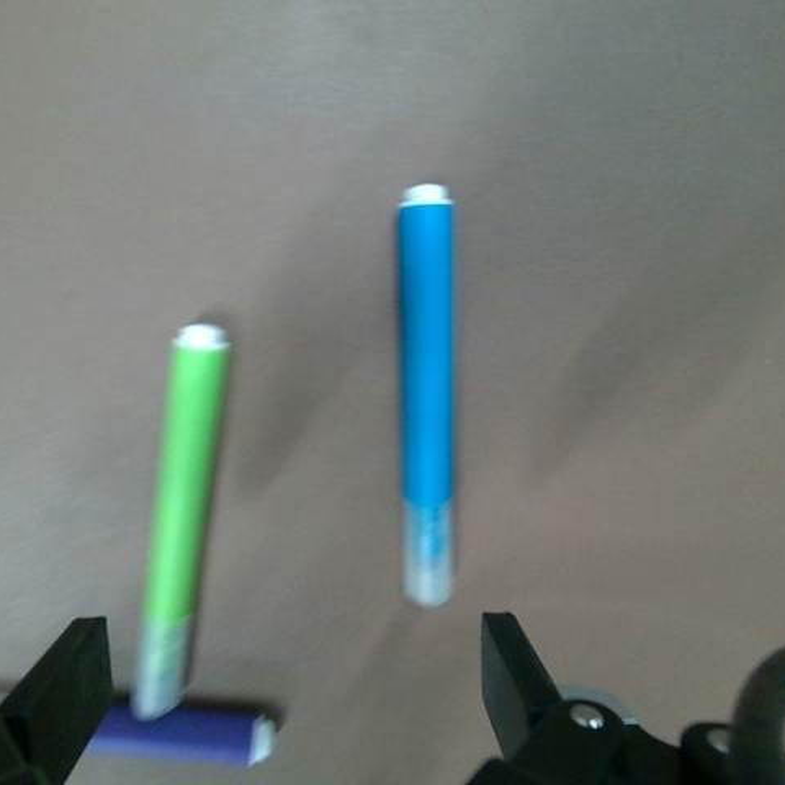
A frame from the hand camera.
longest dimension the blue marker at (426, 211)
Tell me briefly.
Looks like 5.4 inches.
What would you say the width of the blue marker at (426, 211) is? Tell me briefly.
0.6 inches or so.
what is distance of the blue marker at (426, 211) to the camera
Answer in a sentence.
I'd say 7.1 inches.
